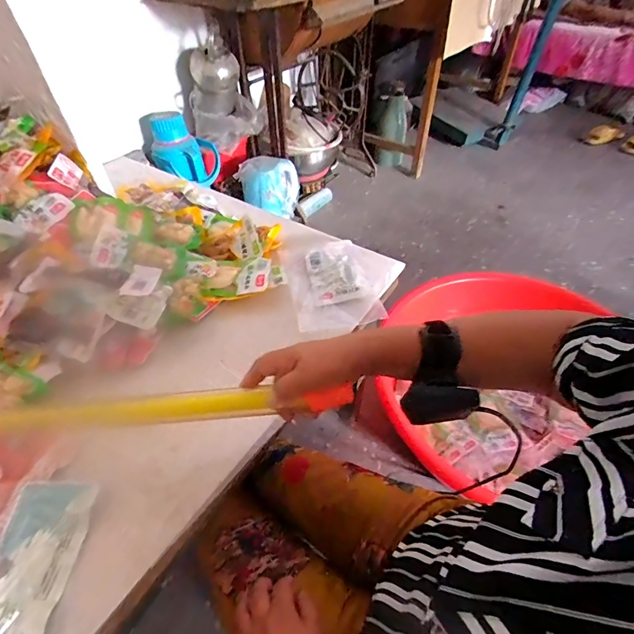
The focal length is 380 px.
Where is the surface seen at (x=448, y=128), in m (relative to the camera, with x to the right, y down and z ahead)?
(0.678, -0.972, 1.975)

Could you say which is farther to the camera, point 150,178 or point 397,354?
point 150,178

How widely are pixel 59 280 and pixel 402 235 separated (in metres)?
1.31

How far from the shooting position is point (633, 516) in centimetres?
20.8

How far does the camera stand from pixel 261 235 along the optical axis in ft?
2.21

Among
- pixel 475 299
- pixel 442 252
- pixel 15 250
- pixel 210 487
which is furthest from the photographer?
pixel 442 252

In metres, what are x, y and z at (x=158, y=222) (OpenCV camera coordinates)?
(-0.285, -0.169, 0.681)

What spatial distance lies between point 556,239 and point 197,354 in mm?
1467

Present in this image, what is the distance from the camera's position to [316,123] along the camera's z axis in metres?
1.45

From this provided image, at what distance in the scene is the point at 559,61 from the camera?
2141mm

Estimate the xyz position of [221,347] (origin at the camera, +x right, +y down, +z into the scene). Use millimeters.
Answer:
(-137, 43, 547)

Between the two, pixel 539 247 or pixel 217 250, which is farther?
pixel 539 247

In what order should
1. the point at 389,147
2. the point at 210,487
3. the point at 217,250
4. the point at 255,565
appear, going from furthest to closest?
the point at 389,147, the point at 217,250, the point at 255,565, the point at 210,487

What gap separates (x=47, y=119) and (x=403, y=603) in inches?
34.25

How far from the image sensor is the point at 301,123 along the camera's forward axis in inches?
54.65

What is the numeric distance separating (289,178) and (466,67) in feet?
4.58

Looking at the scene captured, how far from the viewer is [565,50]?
6.986ft

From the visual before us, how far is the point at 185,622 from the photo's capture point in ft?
2.27

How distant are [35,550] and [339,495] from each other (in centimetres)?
33.2

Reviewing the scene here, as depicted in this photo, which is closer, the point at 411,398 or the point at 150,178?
the point at 411,398

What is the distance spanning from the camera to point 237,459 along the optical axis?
426 millimetres

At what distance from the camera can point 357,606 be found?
1.418 feet

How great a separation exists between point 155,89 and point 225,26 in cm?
32.2
